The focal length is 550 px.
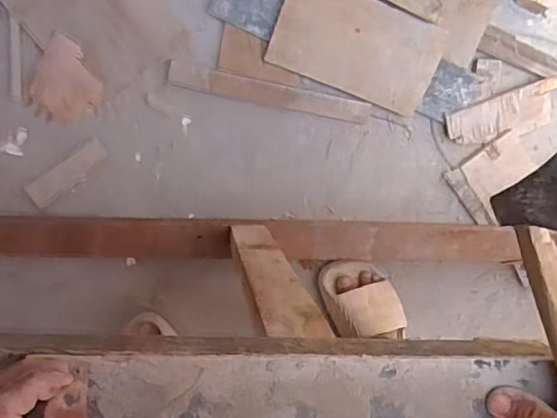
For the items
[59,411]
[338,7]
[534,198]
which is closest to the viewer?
[59,411]

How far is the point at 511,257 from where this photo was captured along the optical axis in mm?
1077

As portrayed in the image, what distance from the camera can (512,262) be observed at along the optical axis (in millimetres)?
1078

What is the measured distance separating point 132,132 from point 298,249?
14.09 inches

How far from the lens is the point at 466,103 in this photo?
1020 millimetres

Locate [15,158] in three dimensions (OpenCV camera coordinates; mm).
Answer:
(-446, -85, 917)

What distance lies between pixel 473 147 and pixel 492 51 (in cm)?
17.6

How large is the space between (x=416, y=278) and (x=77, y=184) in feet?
2.114

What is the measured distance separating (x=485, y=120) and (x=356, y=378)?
0.766m

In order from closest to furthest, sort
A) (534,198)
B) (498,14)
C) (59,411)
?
(59,411), (534,198), (498,14)

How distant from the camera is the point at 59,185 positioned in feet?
3.067

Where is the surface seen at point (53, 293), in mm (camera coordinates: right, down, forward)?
(-405, 152, 977)

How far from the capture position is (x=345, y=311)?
988 millimetres

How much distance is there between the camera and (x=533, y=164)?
42.55 inches

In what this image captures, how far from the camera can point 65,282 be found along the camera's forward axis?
0.967m

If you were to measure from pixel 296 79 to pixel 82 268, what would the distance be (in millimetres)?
501

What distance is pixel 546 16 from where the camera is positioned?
3.435ft

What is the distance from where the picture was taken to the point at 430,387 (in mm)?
405

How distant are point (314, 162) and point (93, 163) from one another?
15.52 inches

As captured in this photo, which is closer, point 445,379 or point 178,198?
point 445,379

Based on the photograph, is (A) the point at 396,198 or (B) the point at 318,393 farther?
(A) the point at 396,198

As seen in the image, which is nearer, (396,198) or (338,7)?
(338,7)

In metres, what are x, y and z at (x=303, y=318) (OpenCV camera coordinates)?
(0.022, 0.096, 0.484)
